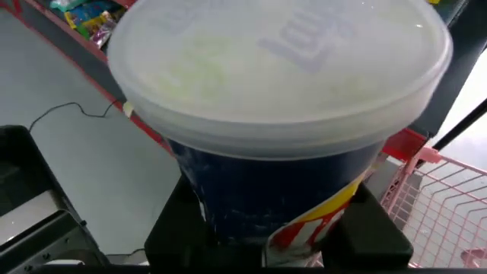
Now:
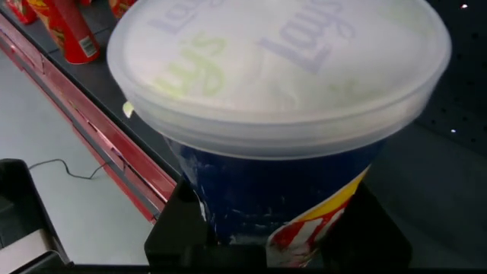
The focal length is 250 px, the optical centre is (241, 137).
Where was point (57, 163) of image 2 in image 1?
[71, 106]
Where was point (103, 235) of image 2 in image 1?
[119, 158]
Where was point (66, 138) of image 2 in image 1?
[76, 85]
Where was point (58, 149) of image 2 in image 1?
[71, 94]
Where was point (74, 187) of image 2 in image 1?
[89, 123]
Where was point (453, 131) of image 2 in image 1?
out of view
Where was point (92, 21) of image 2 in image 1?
out of view
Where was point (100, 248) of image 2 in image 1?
[117, 168]
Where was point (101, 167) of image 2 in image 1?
[112, 104]
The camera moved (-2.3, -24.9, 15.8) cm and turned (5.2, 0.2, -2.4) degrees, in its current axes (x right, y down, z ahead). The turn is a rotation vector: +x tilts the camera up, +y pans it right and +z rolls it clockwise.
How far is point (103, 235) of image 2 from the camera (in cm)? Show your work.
In image 1: (119, 158)
Lens distortion: small
Corrected for the turn = (119, 158) rotated by (-5.2, -0.2, 2.4) degrees = (115, 176)
Shift in y = 176 - 235 = -59 px
Pixels from centre = 176 - 137 = 39 px
Depth = (focal length × move down - pixels from centre × move ahead) / shift = (250 × (-24.9) - 39 × 15.8) / (-59) = (-6225 - 616.2) / (-59) = -6841.2 / (-59) = 116.0 cm
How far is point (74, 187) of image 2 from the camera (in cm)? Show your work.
In image 1: (89, 123)
Lens distortion: small
Corrected for the turn = (89, 123) rotated by (-5.2, -0.2, 2.4) degrees = (88, 139)
Shift in y = 139 - 187 = -48 px
Pixels from centre = 139 - 137 = 2 px
Depth = (focal length × move down - pixels from centre × move ahead) / shift = (250 × (-24.9) - 2 × 15.8) / (-48) = (-6225 - 31.6) / (-48) = -6256.6 / (-48) = 130.3 cm
